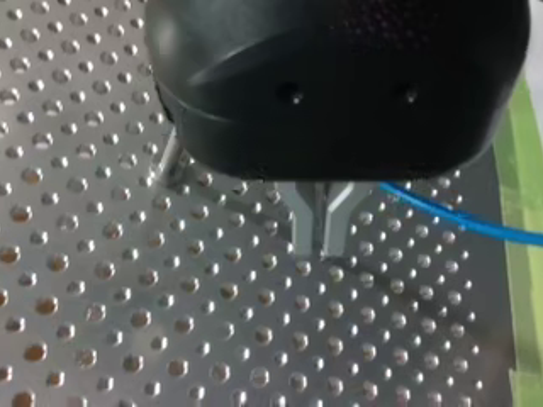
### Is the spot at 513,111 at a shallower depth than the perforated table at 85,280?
no

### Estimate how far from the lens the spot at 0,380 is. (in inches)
The camera is 8.2 inches from the spot at 0,380.

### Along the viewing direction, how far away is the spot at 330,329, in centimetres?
It's 26.9 centimetres away.

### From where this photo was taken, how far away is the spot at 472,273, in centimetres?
Depth: 32.0 centimetres.

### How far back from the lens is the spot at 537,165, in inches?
It's roughly 15.2 inches from the lens.

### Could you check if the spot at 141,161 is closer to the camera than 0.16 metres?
no

